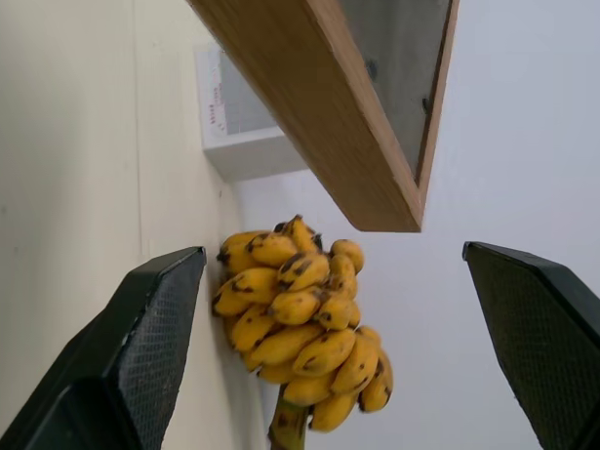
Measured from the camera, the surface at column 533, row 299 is 8 centimeters away.
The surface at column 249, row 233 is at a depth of 40 centimeters.
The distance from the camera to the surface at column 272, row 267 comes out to 38 centimeters.
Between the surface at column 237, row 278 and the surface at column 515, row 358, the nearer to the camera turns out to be the surface at column 515, row 358.
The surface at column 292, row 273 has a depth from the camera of 36 centimeters.
